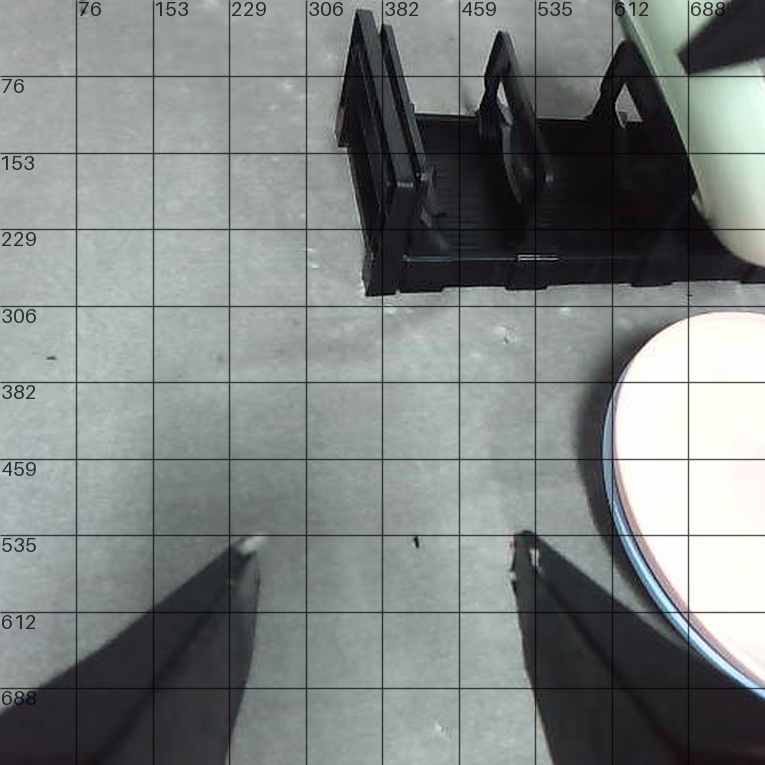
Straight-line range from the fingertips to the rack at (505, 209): thirty-two centimetres.
